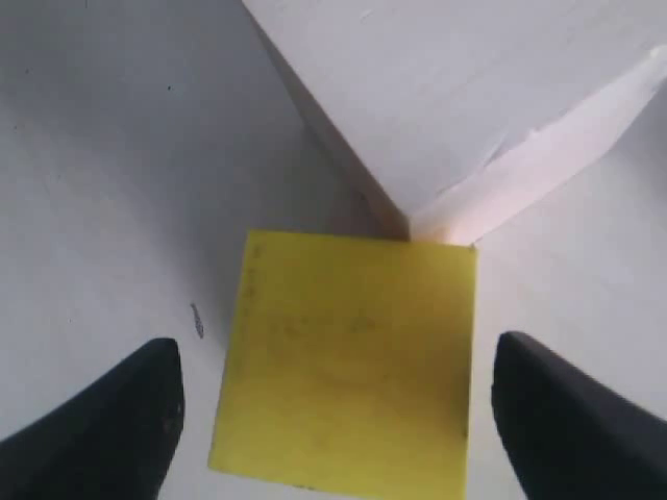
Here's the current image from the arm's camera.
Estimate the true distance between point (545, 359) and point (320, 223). about 11.2 centimetres
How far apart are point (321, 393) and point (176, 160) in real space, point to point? about 13.5 centimetres
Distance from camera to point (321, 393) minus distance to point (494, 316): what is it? about -5.8 centimetres
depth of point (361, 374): about 12.0 centimetres
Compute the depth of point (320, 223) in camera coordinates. about 19.9 centimetres
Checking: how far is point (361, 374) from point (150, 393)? about 4.6 centimetres
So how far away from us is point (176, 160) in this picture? about 21.9 centimetres
